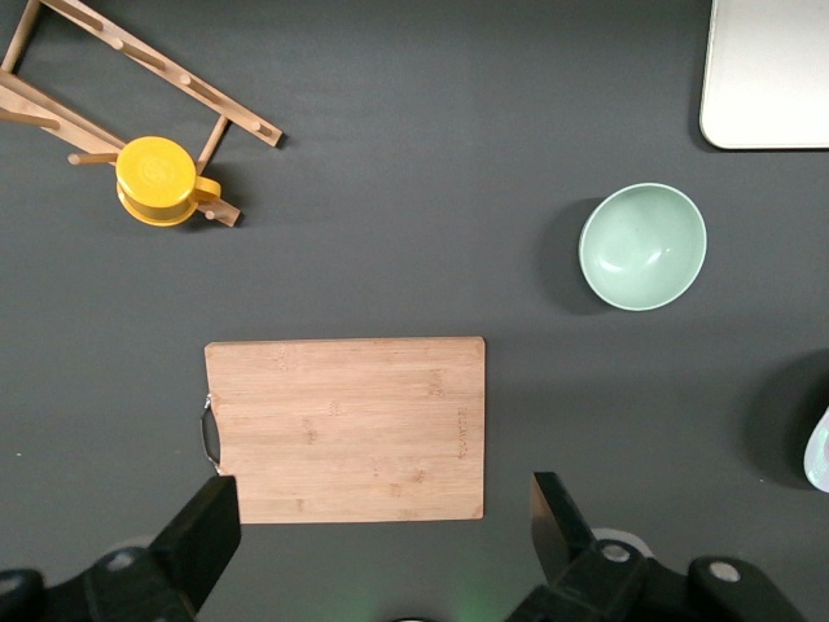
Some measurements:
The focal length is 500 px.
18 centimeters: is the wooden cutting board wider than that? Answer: Yes.
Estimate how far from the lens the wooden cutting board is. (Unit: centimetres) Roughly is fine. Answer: 61 centimeters.
